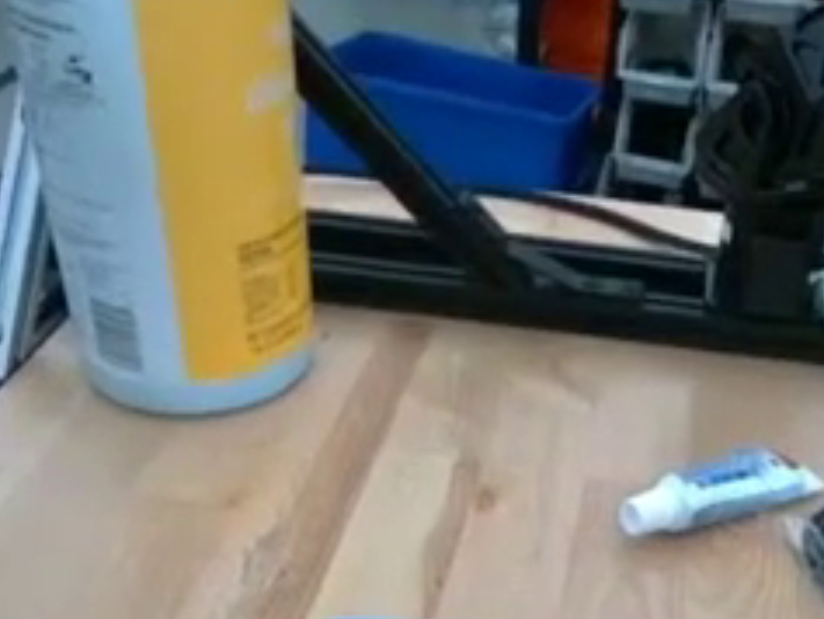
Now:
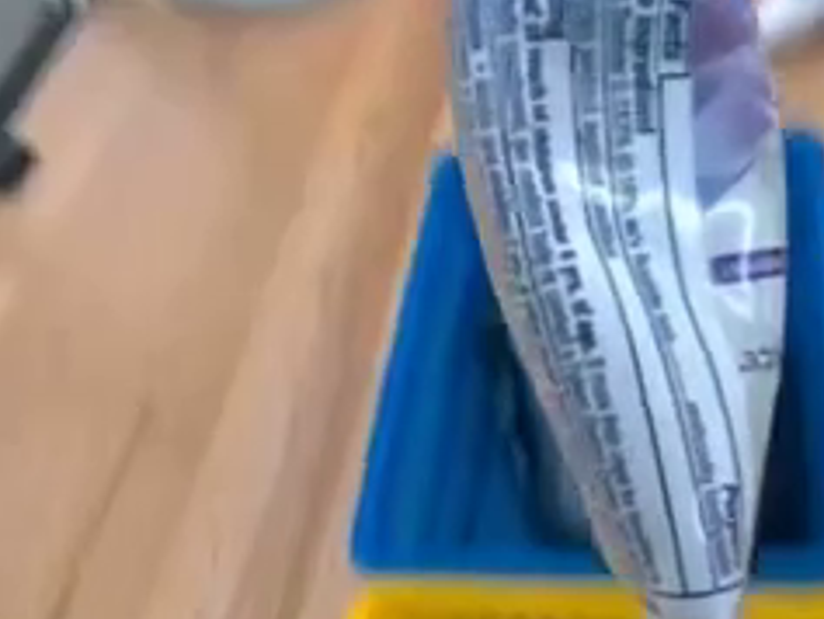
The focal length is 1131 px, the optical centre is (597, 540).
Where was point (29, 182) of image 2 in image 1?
out of view
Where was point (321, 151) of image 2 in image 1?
[211, 567]
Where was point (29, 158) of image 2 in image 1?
out of view
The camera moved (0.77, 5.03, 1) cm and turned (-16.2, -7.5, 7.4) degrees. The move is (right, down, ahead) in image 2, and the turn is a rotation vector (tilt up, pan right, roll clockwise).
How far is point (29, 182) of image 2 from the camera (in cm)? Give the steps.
In image 1: out of view, so can't triangulate
Depth by eye ≈ 43.6 cm
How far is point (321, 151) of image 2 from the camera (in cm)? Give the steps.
In image 1: (211, 567)
Lens distortion: small
With the camera's turn undone = (211, 567) rotated by (16.2, 7.5, -7.4) degrees = (348, 286)
Parallax in y = 286 - 151 = 135 px
Pixels from centre = 286 - 540 = -254 px
Depth = (focal length * move down - pixels from centre * move ahead) / parallax = (1131 * 5.03 - (-254) * 1) / 135 = (5688.93 - (-254)) / 135 = 5942.93 / 135 = 44.0 cm
